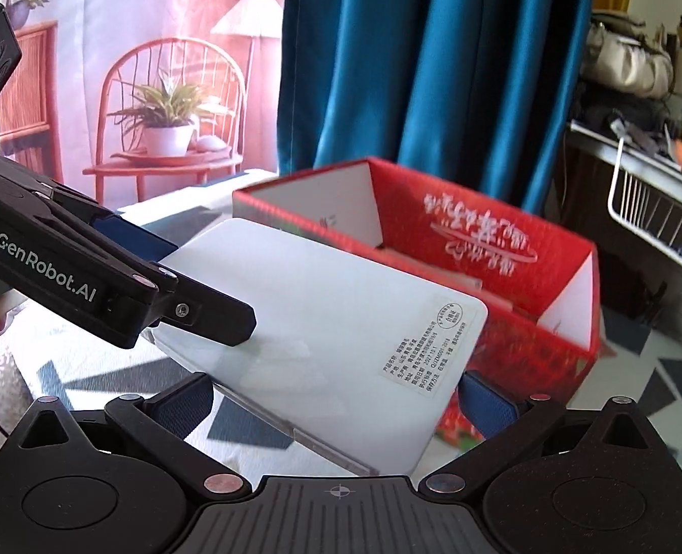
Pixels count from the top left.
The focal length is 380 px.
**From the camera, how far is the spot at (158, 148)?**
approximately 904mm

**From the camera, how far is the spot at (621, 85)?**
approximately 414mm

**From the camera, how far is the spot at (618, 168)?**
approximately 410mm

